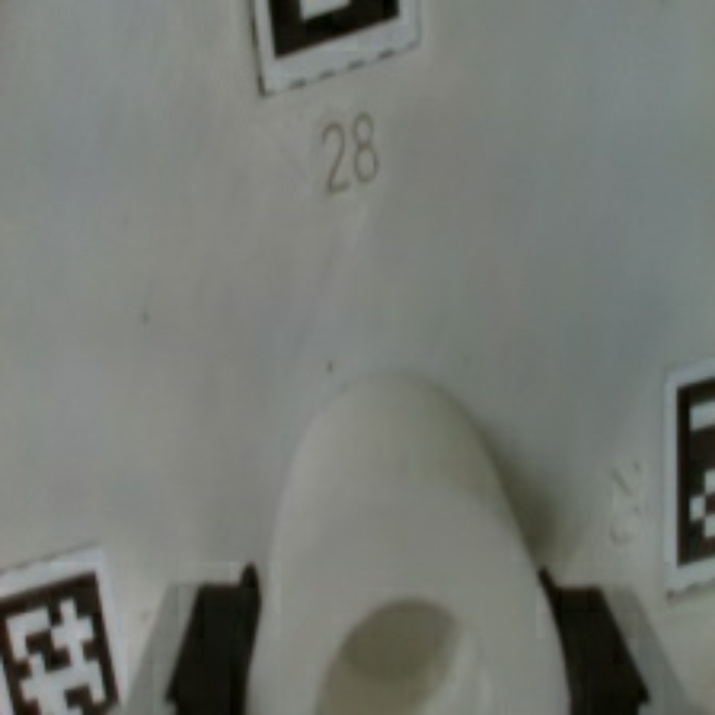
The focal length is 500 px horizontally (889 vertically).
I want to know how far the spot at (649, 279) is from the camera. 87 millimeters.
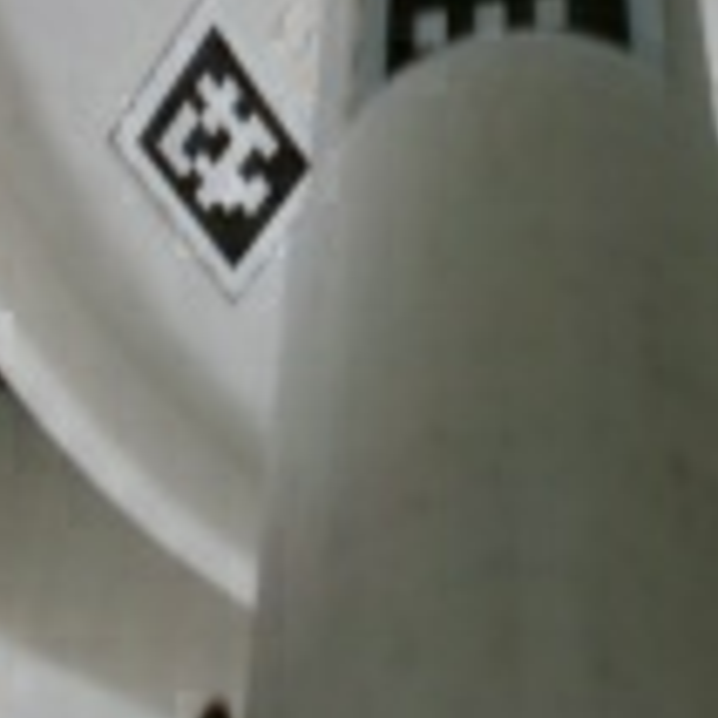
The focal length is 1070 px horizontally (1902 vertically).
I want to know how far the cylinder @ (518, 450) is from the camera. 73 millimeters.
